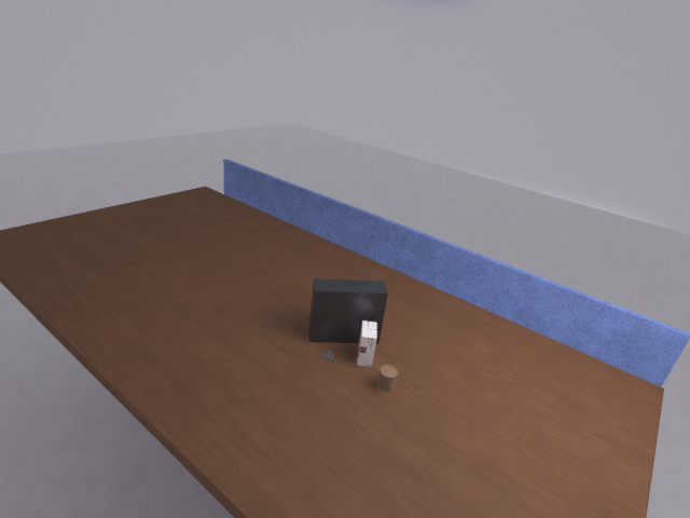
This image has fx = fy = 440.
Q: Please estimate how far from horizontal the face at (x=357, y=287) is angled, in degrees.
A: 2°
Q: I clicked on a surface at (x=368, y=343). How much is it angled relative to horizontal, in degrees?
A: 90°
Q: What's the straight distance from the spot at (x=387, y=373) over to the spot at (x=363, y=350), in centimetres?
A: 8.4 cm
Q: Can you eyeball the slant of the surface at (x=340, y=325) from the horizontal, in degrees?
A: 90°
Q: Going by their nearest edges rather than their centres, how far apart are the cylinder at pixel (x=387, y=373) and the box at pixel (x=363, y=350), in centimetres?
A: 4.4 cm
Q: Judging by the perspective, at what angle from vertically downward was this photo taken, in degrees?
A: 63°
